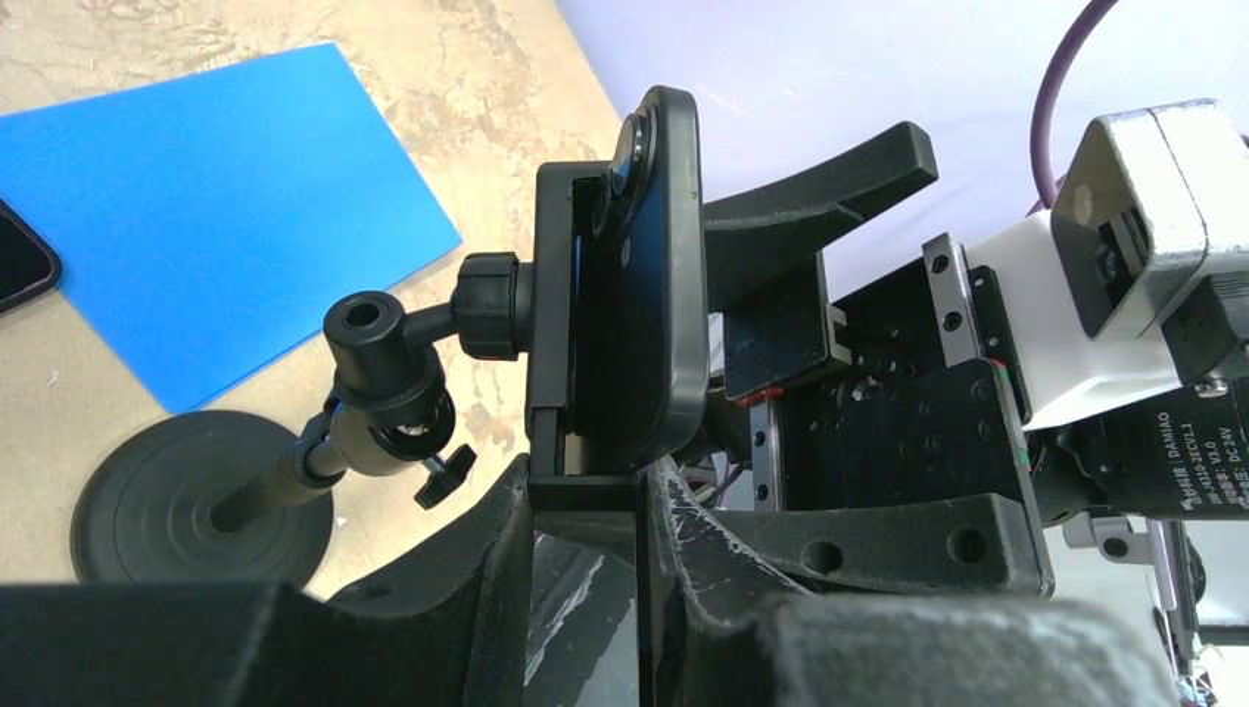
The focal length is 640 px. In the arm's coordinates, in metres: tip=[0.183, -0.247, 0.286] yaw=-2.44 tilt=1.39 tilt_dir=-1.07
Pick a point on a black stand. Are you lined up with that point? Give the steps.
Black stand: pixel (205, 507)
Going straight down, the gripper lands at: (208, 577)
Error right in the image ~ -0.014 m
Error up in the image ~ 0.031 m
Image right, in the arm's axes = (cos(yaw), sin(yaw)) = (cos(-2.44), sin(-2.44)) = (-0.764, -0.645)
Image up, in the arm's axes = (-sin(yaw), cos(yaw)) = (0.645, -0.764)
Move = error right * image right + error up * image up = -0.014 * (-0.764, -0.645) + 0.031 * (0.645, -0.764) = (0.031, -0.015) m
Goal = tip + move = (0.183, -0.247) + (0.031, -0.015) = (0.214, -0.262) m
Length of the move = sqrt(0.031**2 + (-0.015)**2) = 0.034 m
Lined up (within 0.02 m)? 0.034 >= 0.02, so no
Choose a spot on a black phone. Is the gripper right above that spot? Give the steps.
Black phone: pixel (28, 258)
Going straight down, the gripper lands at: (208, 577)
Error right in the image ~ -0.113 m
Error up in the image ~ 0.128 m
Image right, in the arm's axes = (cos(yaw), sin(yaw)) = (cos(-2.44), sin(-2.44)) = (-0.764, -0.645)
Image up, in the arm's axes = (-sin(yaw), cos(yaw)) = (0.645, -0.764)
Move = error right * image right + error up * image up = -0.113 * (-0.764, -0.645) + 0.128 * (0.645, -0.764) = (0.169, -0.025) m
Goal = tip + move = (0.183, -0.247) + (0.169, -0.025) = (0.352, -0.272) m
Length of the move = sqrt(0.169**2 + (-0.025)**2) = 0.171 m
Lined up (within 0.02 m)? 0.171 >= 0.02, so no
